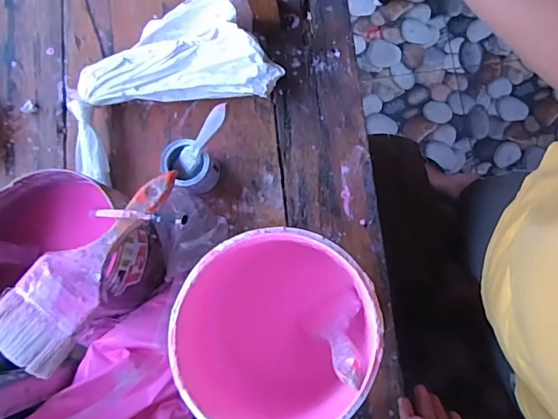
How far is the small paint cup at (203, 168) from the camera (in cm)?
58.0
